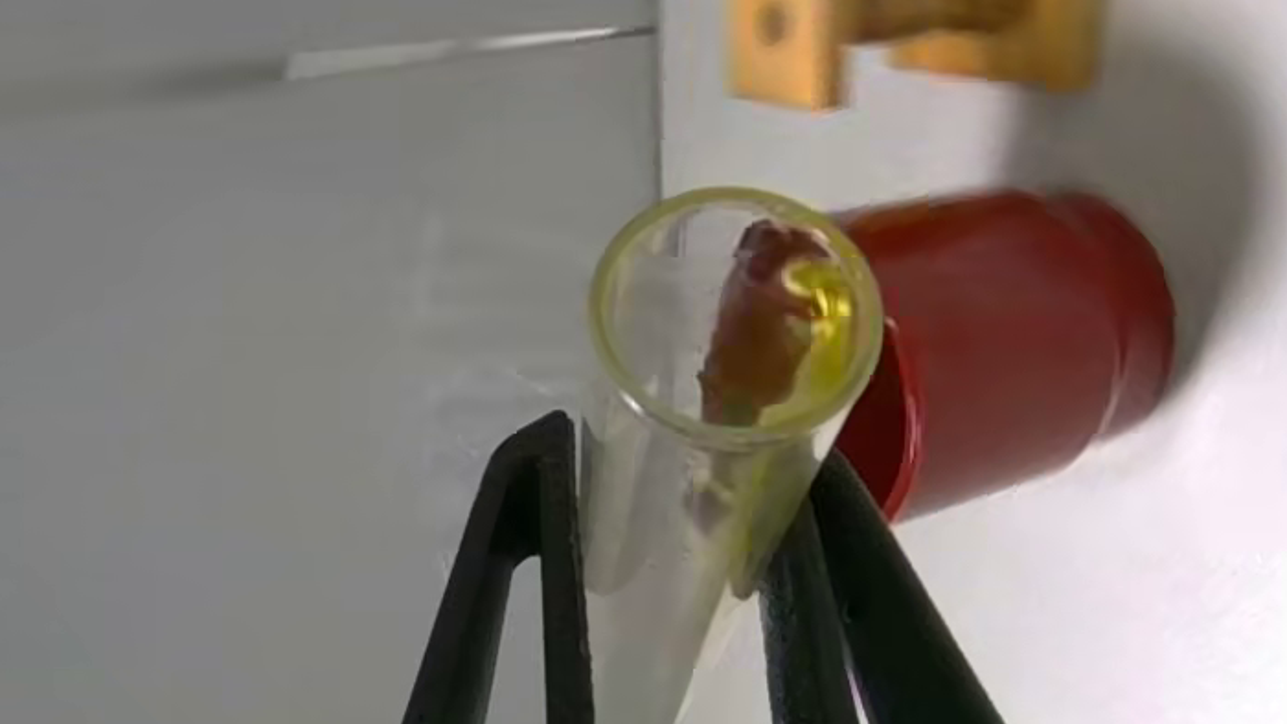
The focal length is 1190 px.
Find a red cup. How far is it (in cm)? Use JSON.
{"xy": [1021, 274], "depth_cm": 27.3}
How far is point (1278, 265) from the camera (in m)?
0.265
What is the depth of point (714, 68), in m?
0.441
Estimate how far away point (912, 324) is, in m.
0.254
